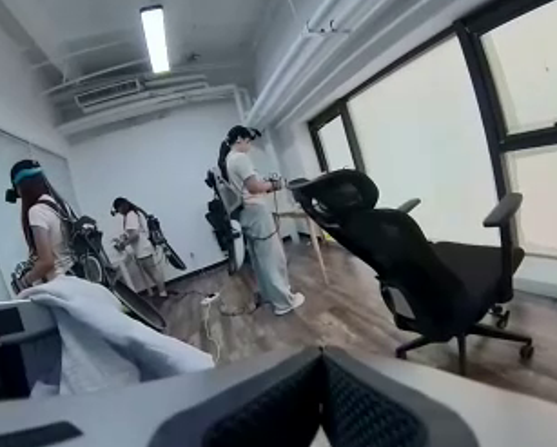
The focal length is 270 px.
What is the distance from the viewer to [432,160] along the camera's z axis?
6.641 ft

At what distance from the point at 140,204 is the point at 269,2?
3.296m

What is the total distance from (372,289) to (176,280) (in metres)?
3.173

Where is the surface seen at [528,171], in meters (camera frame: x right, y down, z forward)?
(1.554, -0.319, 1.270)

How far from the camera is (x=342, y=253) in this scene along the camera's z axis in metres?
3.210

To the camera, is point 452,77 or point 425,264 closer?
point 425,264

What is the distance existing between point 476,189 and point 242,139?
6.115 feet

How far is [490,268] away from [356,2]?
168.0cm

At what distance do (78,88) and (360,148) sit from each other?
3830 mm

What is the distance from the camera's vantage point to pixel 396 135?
231.6cm

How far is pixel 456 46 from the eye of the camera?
142.5cm

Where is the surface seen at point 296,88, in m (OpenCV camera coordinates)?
(0.169, -1.468, 2.773)

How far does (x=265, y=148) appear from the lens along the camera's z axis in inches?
170.31

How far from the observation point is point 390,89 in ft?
7.120

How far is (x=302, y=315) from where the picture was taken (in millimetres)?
2077

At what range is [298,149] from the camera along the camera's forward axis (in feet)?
12.084

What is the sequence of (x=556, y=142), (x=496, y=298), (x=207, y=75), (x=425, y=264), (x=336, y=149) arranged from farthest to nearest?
(x=207, y=75), (x=336, y=149), (x=556, y=142), (x=496, y=298), (x=425, y=264)

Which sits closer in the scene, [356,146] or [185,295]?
[356,146]

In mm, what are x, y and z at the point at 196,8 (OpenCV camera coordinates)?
(-1006, -2414, 2609)

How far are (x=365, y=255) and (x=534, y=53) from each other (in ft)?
5.072

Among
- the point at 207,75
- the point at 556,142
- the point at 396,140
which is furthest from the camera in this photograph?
the point at 207,75

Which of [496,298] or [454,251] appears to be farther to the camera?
[454,251]

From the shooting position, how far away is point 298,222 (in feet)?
14.880
